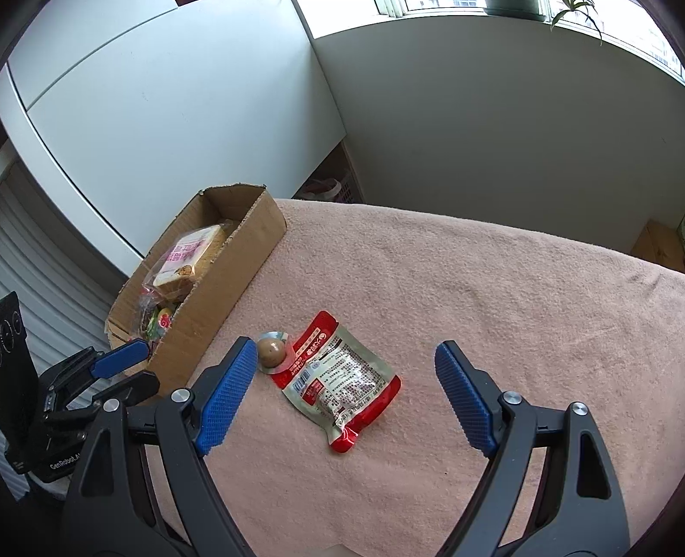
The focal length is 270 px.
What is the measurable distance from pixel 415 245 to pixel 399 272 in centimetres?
3.3

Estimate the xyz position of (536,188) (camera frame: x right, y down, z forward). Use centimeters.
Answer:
(52.1, -23.9, 54.6)

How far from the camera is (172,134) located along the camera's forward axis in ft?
1.07

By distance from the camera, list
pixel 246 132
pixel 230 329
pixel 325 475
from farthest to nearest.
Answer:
1. pixel 246 132
2. pixel 230 329
3. pixel 325 475

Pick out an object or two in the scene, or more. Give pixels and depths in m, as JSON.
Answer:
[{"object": "brown packaged egg", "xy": [271, 351], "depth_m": 0.218}, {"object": "cardboard box", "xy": [239, 266], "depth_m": 0.269}, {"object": "bagged bread slice", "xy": [191, 257], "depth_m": 0.274}, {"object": "pink cloth", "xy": [472, 279], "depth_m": 0.207}]

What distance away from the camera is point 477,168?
0.61 metres

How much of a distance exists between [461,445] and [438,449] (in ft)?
0.05

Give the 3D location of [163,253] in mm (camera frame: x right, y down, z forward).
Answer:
(-265, -36, 330)

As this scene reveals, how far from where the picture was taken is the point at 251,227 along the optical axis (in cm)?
26.8

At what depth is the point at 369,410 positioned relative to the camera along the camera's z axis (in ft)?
0.56

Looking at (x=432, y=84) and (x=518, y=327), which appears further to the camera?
(x=432, y=84)

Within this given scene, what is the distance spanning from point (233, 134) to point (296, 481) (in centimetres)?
53.7

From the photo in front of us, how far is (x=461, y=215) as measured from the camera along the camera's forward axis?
2.545 feet

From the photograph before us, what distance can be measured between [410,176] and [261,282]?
0.64 metres

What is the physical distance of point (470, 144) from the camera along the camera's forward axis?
559 mm

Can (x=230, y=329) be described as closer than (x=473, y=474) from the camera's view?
No

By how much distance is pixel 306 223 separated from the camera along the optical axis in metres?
0.32

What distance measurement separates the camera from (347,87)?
0.58 m
